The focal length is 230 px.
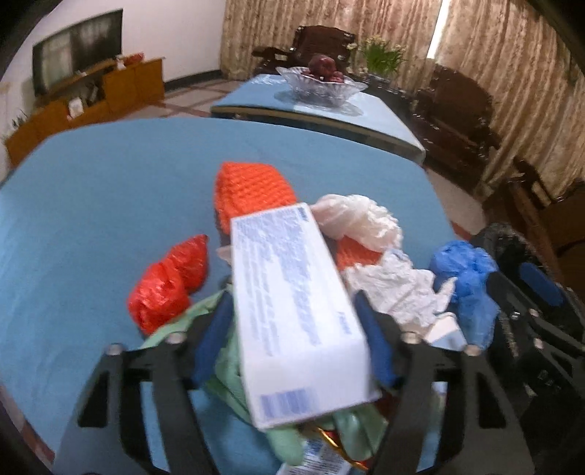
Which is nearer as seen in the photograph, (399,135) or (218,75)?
(399,135)

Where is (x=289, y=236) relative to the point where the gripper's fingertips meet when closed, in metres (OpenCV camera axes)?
(-0.002, -0.037, 0.011)

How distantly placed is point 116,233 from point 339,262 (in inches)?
9.80

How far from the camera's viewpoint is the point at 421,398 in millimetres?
45

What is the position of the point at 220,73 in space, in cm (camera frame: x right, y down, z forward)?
(-125.5, -285.5, 292.0)

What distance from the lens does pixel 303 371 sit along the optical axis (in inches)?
3.31

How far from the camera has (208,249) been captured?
0.675 ft

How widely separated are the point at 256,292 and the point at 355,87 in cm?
63.1

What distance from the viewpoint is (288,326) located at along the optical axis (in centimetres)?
9.9

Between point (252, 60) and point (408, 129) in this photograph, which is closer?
point (408, 129)

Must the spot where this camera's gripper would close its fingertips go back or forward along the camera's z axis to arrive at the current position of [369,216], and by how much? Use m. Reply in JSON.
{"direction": "forward", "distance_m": 0.068}

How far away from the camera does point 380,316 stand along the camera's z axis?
0.301 feet

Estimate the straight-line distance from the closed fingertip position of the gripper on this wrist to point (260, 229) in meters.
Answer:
0.051

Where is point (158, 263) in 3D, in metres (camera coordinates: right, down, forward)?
(-0.102, 0.018, 0.146)

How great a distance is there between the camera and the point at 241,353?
0.092 meters

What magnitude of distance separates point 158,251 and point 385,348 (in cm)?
21.2

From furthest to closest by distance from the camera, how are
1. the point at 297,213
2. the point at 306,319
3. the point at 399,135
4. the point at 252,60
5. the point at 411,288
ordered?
the point at 252,60
the point at 399,135
the point at 297,213
the point at 411,288
the point at 306,319

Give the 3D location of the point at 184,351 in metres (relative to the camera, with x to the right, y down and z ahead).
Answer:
(-0.040, 0.041, 0.068)

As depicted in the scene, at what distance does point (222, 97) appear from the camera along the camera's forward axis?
2.106m

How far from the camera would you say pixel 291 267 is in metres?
0.124

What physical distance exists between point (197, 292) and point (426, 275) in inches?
7.12

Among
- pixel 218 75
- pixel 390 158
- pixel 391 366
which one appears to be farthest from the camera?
pixel 218 75

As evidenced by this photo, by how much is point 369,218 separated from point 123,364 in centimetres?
20.5

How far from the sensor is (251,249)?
0.137 meters

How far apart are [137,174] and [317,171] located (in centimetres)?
27.6

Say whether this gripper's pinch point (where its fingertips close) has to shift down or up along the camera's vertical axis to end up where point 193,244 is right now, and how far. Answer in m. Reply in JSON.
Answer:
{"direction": "up", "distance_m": 0.031}

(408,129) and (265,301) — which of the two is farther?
(408,129)
